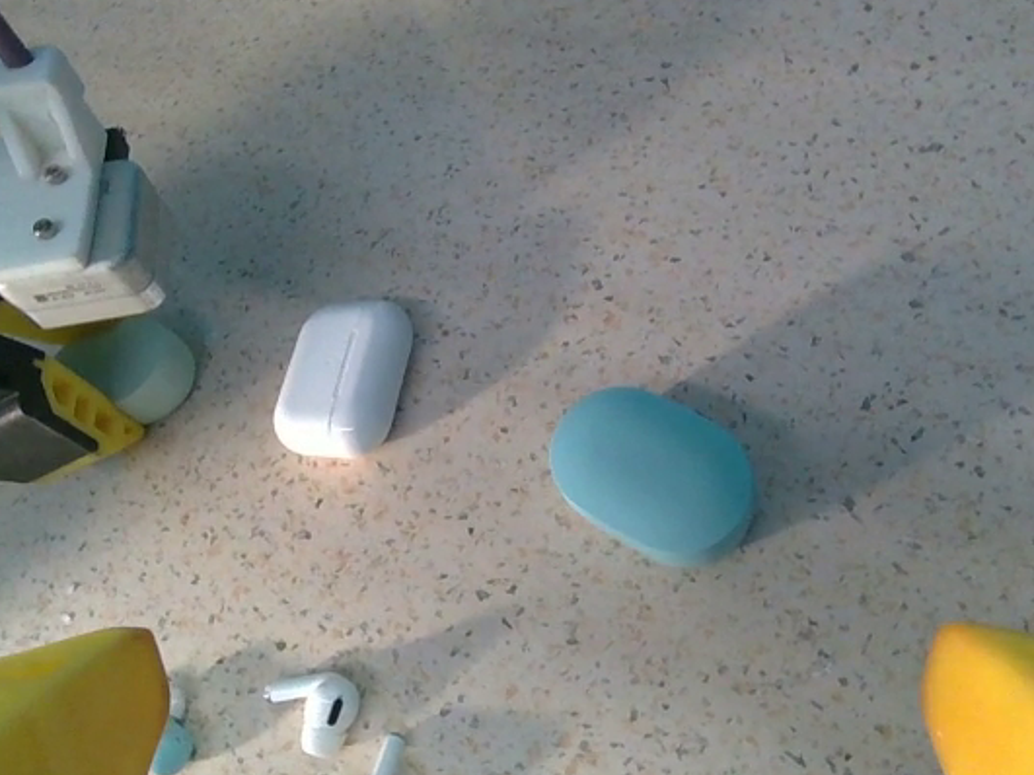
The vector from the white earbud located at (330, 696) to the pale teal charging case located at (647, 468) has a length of 11.3 centimetres.
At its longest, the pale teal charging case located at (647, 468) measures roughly 6.0 centimetres.
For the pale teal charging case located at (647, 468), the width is 4.1 centimetres.
